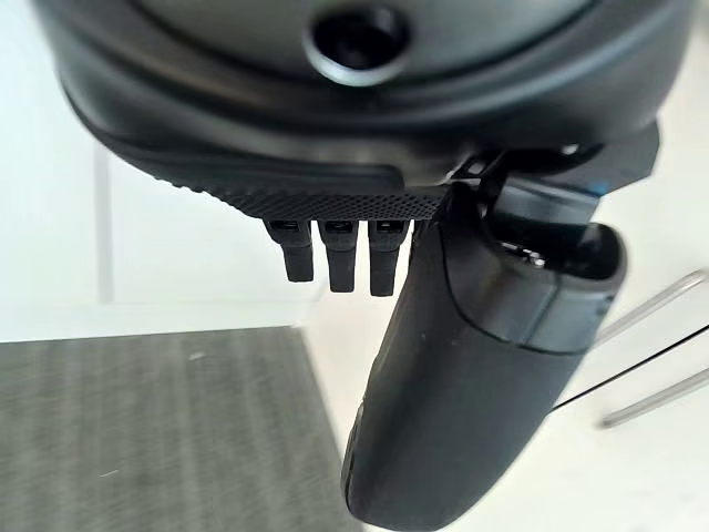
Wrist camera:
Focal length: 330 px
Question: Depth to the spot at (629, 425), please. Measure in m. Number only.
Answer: 0.290

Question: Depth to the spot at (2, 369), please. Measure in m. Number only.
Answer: 0.479

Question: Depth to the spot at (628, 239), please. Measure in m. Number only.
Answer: 0.289

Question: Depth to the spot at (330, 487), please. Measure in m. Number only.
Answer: 0.597

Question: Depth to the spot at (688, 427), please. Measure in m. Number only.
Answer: 0.259

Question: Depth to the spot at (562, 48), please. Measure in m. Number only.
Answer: 0.043

